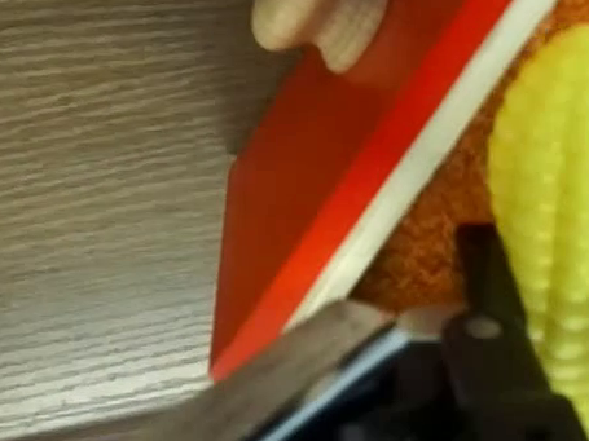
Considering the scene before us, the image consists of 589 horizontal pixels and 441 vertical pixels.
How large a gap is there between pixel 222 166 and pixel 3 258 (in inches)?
2.66

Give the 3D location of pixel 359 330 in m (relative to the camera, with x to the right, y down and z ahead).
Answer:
(0.009, 0.015, 0.128)

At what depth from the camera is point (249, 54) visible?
258 millimetres

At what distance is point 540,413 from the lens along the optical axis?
0.100m

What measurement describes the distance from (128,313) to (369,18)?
0.131 metres

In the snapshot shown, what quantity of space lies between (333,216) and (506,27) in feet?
0.149

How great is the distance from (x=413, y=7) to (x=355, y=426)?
9.9 centimetres

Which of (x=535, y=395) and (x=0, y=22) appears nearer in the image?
(x=535, y=395)

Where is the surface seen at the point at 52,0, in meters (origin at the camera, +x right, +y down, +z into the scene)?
(-0.061, -0.056, 0.248)

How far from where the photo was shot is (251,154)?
254 mm

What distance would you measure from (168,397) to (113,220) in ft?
0.218

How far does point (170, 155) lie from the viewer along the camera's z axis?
0.271 m

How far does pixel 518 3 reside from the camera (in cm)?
16.0

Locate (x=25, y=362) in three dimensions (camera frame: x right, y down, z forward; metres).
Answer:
(-0.081, 0.043, 0.302)

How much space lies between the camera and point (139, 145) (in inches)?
10.59

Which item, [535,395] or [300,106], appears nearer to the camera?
[535,395]

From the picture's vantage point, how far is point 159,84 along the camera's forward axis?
0.261m

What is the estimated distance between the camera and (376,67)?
0.189 metres

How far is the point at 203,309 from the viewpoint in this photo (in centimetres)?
29.7

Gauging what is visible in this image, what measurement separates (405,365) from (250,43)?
0.493 feet
